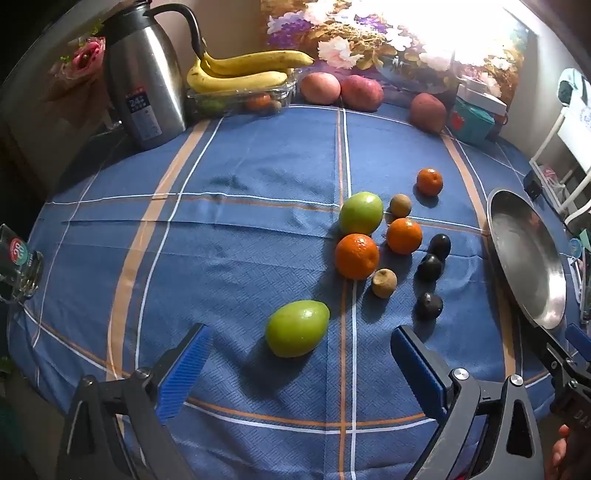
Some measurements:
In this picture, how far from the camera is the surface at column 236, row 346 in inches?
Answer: 6.8
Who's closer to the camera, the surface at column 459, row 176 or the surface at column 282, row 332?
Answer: surface at column 282, row 332
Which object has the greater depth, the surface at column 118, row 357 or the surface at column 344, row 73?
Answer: surface at column 344, row 73
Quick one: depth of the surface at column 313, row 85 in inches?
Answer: 12.1
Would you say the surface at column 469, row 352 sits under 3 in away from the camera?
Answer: No
